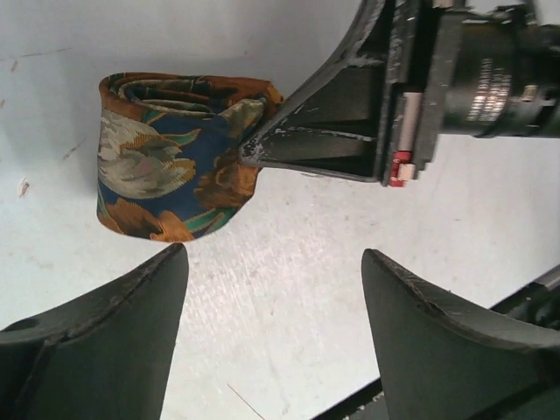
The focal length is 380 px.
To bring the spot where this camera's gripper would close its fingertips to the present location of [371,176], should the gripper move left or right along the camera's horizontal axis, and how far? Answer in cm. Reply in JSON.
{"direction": "right", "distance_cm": 5.2}

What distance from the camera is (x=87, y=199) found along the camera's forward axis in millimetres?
211

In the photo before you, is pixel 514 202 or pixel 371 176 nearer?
pixel 371 176

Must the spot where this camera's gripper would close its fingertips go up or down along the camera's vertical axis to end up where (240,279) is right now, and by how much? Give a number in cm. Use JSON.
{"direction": "down", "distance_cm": 3.0}

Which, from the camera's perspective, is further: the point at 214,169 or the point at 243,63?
the point at 243,63

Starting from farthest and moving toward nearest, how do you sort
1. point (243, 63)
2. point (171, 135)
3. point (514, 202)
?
point (514, 202) → point (243, 63) → point (171, 135)

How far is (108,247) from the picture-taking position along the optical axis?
22.0cm

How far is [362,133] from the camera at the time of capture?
200 mm

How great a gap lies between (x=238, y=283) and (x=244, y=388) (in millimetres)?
85

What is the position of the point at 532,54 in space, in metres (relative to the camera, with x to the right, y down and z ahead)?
(0.117, -0.072, 0.173)

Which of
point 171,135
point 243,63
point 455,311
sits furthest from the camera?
point 243,63

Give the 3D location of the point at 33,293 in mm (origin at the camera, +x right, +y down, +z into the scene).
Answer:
(-138, 47, 208)

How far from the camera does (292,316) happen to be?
0.286 metres

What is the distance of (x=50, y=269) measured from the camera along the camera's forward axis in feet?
0.687

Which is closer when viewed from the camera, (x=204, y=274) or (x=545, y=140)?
(x=204, y=274)

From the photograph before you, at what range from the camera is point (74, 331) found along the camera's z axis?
0.069 m

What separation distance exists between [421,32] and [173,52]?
13.4 cm

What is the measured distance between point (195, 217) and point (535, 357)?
0.155 meters

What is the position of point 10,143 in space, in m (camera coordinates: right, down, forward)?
(-0.138, -0.034, 0.190)

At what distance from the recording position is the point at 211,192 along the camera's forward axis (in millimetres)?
185

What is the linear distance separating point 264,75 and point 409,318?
0.189 meters

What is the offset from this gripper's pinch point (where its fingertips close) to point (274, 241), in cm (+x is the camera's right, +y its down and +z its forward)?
(-0.1, 0.5, 11.8)

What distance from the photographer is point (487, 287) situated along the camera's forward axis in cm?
38.2

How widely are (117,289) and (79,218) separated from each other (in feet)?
0.442

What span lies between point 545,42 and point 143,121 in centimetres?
18.7

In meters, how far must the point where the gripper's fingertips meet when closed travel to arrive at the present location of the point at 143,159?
0.076

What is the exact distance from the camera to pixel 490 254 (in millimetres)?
374
